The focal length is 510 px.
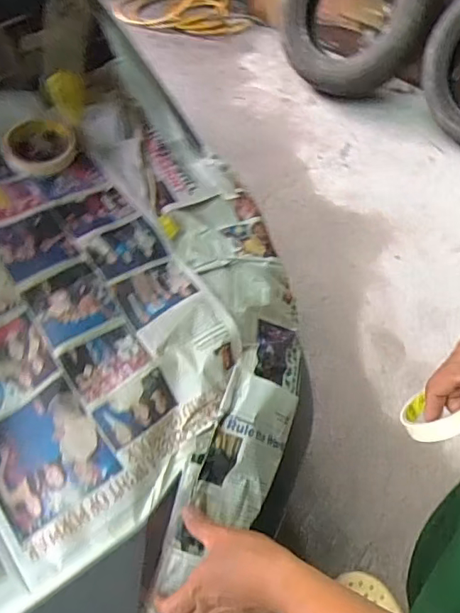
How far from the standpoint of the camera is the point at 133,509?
508mm

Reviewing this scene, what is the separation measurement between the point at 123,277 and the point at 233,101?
77.68 inches

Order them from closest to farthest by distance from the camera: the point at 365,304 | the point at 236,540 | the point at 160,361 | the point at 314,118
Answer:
the point at 236,540
the point at 160,361
the point at 365,304
the point at 314,118

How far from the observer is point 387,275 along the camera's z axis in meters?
1.726

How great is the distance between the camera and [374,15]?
96.35 inches

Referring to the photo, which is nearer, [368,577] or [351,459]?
[368,577]

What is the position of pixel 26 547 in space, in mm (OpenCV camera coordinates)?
(-195, 231, 484)

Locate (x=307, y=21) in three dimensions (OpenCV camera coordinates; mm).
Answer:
(380, -1388, 2544)

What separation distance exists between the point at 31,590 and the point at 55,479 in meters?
0.099

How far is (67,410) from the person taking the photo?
1.701ft

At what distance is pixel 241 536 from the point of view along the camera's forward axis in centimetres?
48.1

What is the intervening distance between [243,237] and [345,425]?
0.825 meters

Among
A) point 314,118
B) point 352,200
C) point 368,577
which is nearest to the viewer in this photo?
point 368,577

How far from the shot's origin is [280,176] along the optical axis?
1.997 metres

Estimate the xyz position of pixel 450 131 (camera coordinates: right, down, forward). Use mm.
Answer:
(871, -690, 2033)

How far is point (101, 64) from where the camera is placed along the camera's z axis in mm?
820

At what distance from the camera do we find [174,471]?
0.539m

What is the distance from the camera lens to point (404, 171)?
207.9 cm

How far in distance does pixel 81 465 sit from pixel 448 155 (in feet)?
6.778

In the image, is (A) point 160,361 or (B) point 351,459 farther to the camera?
(B) point 351,459

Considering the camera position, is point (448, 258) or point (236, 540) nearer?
point (236, 540)

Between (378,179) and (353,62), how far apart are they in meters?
0.547

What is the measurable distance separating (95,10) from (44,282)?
481mm
